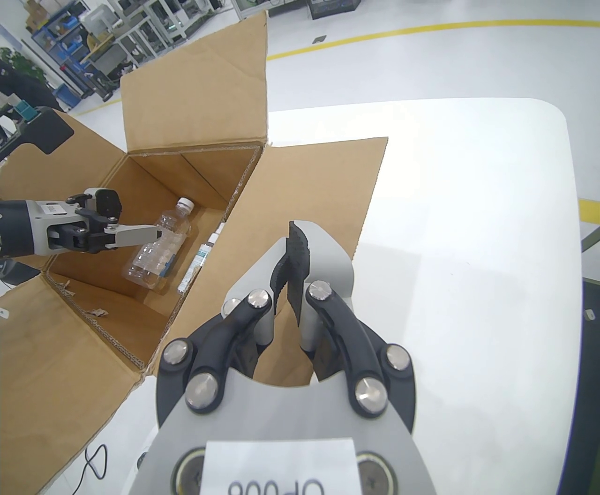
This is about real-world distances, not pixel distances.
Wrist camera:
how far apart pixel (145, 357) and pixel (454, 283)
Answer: 32.6 cm
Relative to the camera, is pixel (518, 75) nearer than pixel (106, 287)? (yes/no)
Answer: No
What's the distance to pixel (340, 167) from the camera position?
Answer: 16.5 cm
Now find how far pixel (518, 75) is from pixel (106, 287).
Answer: 198.5 cm
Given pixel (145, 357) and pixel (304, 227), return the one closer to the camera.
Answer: Pixel (304, 227)
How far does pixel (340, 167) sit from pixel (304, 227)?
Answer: 7.5 cm
